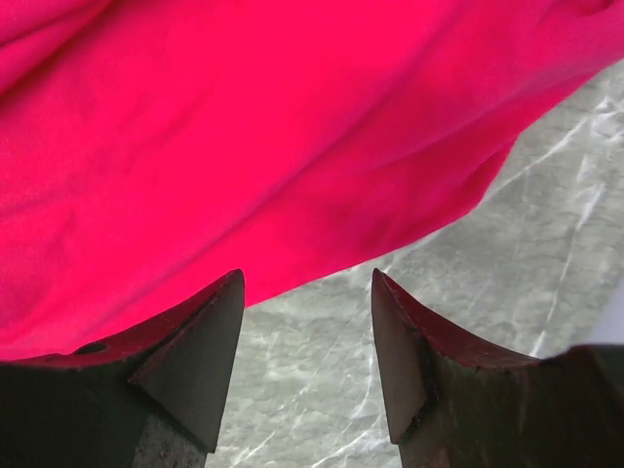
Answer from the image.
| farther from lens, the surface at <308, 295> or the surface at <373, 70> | the surface at <308, 295> |
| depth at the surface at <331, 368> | 25.4 centimetres |
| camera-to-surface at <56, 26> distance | 15.4 centimetres |
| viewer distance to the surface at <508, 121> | 19.9 centimetres |
